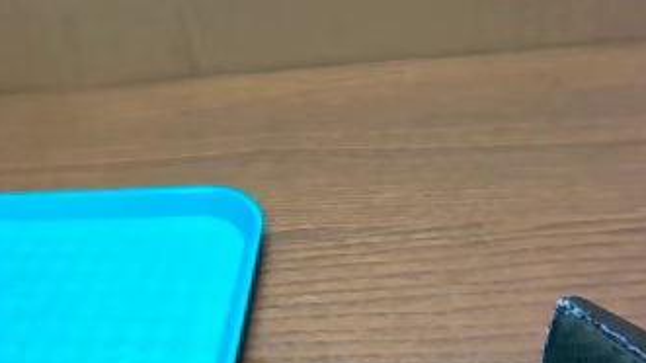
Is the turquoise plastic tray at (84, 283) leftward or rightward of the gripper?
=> The answer is left.
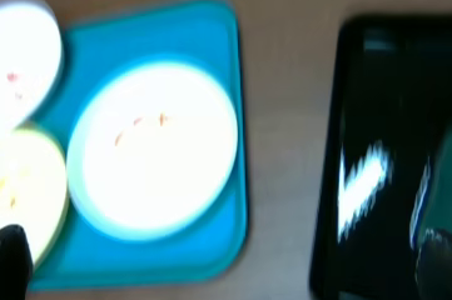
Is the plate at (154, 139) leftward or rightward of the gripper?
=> The answer is left.
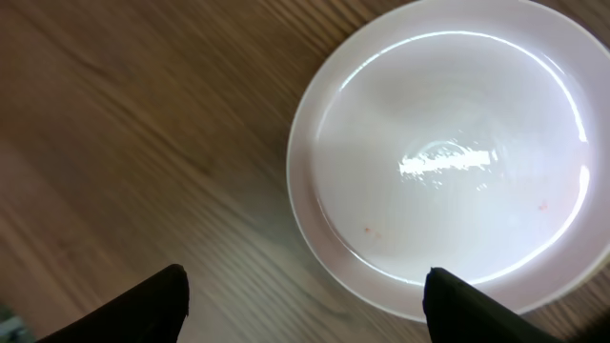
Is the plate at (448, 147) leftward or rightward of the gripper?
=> The answer is right.
